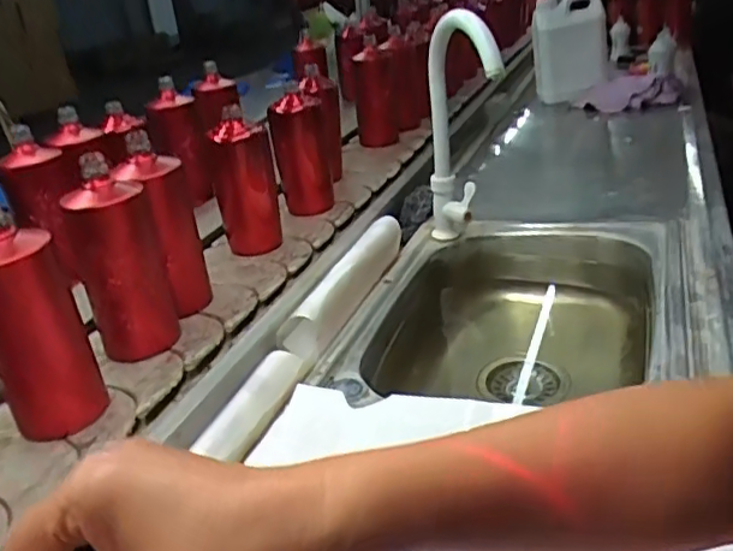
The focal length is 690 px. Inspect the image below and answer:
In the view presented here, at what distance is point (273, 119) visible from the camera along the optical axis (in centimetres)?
105.1

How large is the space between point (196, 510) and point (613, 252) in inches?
29.95

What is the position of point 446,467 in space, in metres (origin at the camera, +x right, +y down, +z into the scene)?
(0.032, 0.077, 0.278)

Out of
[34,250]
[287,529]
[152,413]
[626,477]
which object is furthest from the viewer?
[152,413]

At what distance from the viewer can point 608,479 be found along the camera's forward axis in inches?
12.23

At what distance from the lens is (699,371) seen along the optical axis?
637 mm

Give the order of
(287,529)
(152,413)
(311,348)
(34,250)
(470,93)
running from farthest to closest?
(470,93)
(311,348)
(152,413)
(34,250)
(287,529)

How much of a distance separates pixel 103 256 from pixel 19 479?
222 mm

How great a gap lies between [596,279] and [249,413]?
20.46 inches

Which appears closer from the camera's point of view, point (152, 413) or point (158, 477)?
point (158, 477)

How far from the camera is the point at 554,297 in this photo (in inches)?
35.63

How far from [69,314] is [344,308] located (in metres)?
0.288

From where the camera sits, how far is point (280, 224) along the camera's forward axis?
3.325 feet

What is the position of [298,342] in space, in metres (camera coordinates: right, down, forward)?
(-0.073, 0.072, 0.743)

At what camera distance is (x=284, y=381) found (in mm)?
682

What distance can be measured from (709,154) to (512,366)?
611 millimetres

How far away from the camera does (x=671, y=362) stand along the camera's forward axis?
63.2 cm

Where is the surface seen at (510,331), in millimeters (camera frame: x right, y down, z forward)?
(193, 75, 927)

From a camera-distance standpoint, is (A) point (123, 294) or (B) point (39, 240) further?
(A) point (123, 294)

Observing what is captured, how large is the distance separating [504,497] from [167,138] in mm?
1045

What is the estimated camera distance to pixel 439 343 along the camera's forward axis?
3.145 ft

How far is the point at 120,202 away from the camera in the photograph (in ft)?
2.208

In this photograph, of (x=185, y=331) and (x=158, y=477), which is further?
(x=185, y=331)
